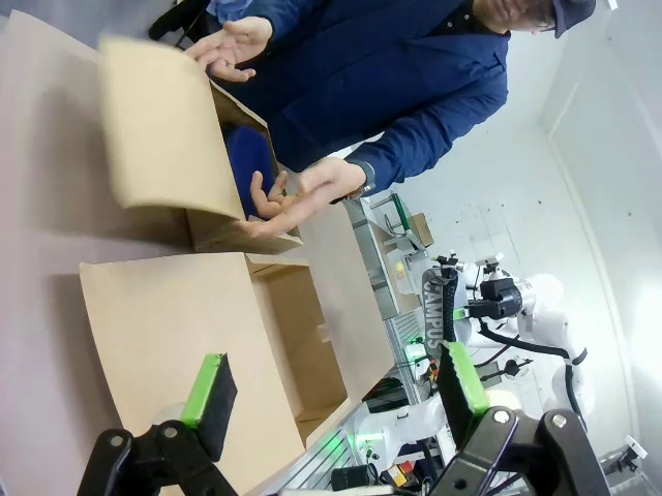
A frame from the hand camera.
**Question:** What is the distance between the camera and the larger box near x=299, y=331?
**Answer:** 59.6 cm

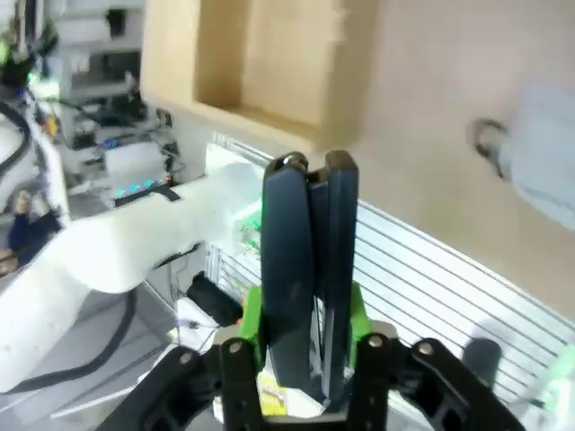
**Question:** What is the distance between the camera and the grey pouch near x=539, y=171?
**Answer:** 23.4 cm

